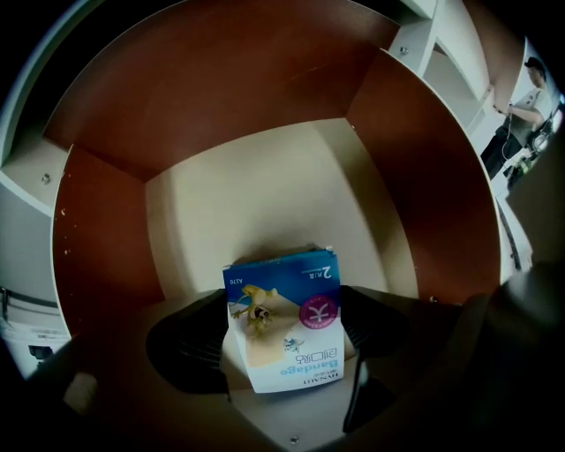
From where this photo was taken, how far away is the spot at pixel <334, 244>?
13.2 centimeters.
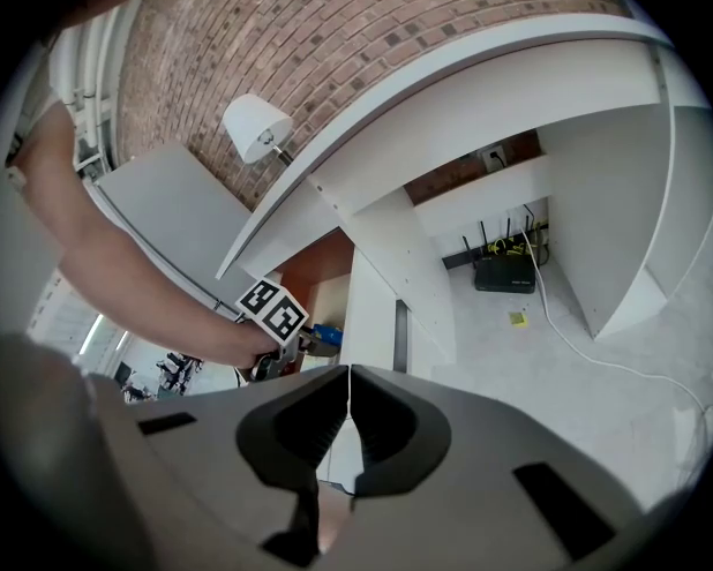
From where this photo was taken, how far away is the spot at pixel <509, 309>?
56.2 centimeters.
